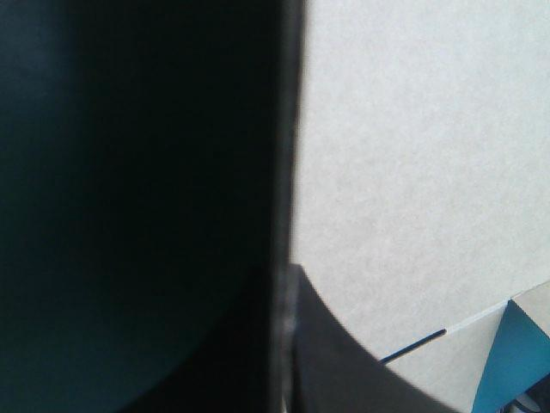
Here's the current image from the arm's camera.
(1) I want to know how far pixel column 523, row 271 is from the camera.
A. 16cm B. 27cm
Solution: B
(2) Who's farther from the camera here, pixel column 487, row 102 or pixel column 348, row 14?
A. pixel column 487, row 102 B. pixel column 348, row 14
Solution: A
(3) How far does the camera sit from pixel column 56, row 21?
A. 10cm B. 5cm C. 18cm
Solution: A
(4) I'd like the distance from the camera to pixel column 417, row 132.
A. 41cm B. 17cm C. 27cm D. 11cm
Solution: B
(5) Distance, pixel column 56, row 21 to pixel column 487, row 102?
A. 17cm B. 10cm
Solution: A
